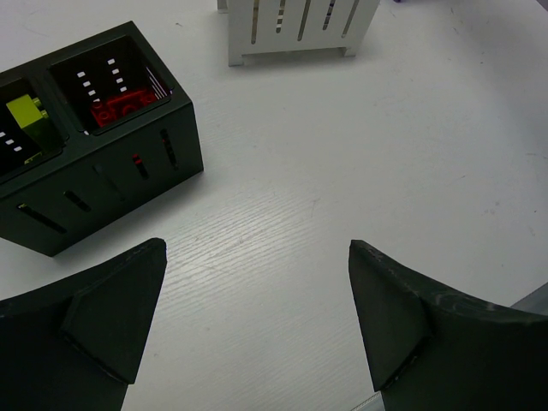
Looking at this photo, what's the depth of the spot at [264, 26]?

Judging by eye, the spot at [264, 26] is 41.0 centimeters from the camera.

how far away is the spot at [49, 88] from the spot at [170, 313]

In the real scene, the spot at [170, 313] and the spot at [49, 88] are separated by 23.3 centimeters, point to point.

Tell me the distance between the spot at [200, 266] and the spot at [180, 112].

The spot at [180, 112] lies at a distance from the spot at [200, 266] of about 16.5 centimeters.

Which has the lower depth value, the spot at [322, 134] or the spot at [200, 266]?

Between the spot at [322, 134] and the spot at [200, 266], the one closer to the camera is the spot at [200, 266].

Is the spot at [304, 302] nearer than 10 centimeters to the camera or not? Return a boolean.

False

